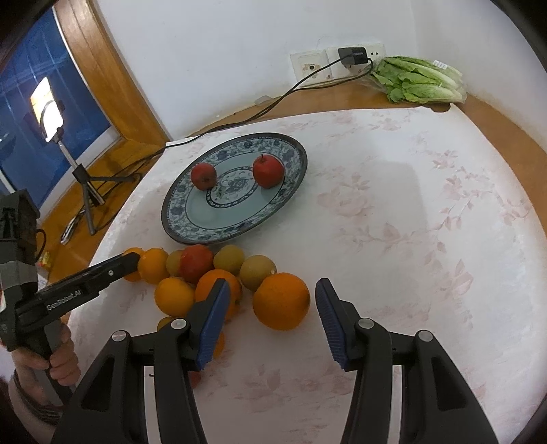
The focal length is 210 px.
### Could a parallel gripper set to 80 mm close around the big orange located at column 282, row 298?
A: Yes B: No
A

### For my depth test, please say which of the plugged charger located at column 352, row 56 and the blue-patterned plate located at column 217, row 214 is the farther object.
A: the blue-patterned plate B: the plugged charger
B

### Estimate how far from the lens the big orange located at column 282, row 298 is.
A: 31 mm B: 111 mm C: 59 mm D: 209 mm
B

